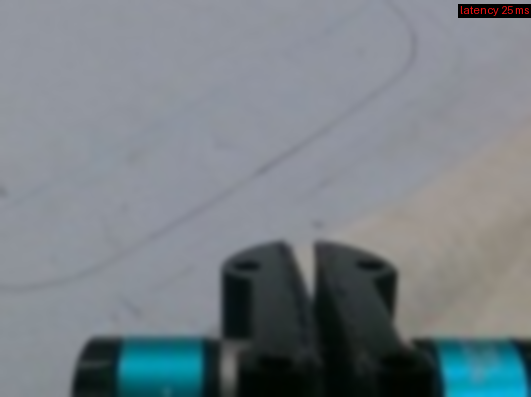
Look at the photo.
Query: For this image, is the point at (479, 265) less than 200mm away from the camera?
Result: Yes
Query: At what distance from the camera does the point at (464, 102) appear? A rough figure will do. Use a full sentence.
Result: From the viewpoint of this photo, the point at (464, 102) is 201mm away.
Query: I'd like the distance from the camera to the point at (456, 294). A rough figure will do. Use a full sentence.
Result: The camera is separated from the point at (456, 294) by 157mm.
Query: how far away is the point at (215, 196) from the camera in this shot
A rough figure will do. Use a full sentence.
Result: Looking through the camera, the point at (215, 196) is about 166mm away.
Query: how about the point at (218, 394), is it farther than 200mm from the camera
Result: No
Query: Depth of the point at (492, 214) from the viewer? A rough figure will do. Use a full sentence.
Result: The distance between the lens and the point at (492, 214) is 175mm.
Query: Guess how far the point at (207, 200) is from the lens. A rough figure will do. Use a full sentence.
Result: Along the camera's viewing axis, the point at (207, 200) is 165mm out.
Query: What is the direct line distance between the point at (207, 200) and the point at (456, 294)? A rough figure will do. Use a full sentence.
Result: The vector from the point at (207, 200) to the point at (456, 294) has a length of 54mm.
